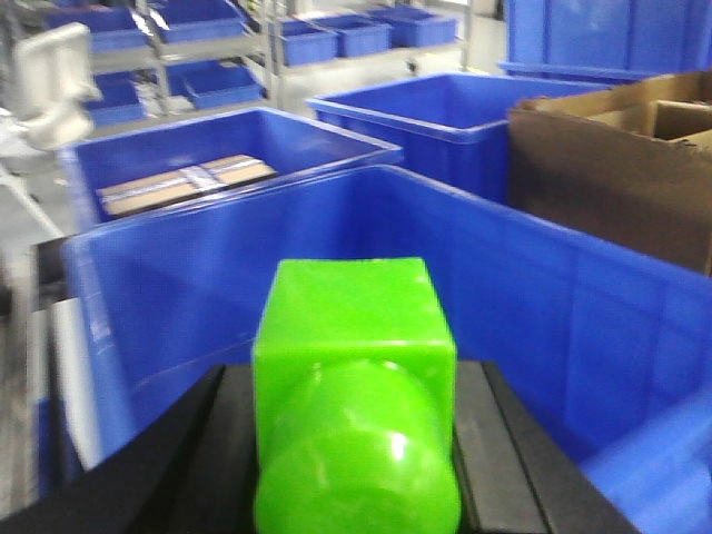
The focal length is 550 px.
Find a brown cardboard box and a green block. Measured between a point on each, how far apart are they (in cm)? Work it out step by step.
Brown cardboard box: pixel (624, 166), depth ≈ 53.5 cm
Green block: pixel (353, 323), depth ≈ 9.0 cm
Gap in the image plane ≈ 28.6 cm
Depth gap = 53.5 - 9.0 = 44.5 cm
Distance = sqrt(gap in the image plane^2 + depth gap^2) = sqrt(28.6^2 + 44.5^2) = 52.9 cm
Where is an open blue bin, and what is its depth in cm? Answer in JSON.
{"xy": [580, 323], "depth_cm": 40.1}
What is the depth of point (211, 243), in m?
0.532
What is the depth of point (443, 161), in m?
0.719
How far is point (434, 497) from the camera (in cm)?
7.3
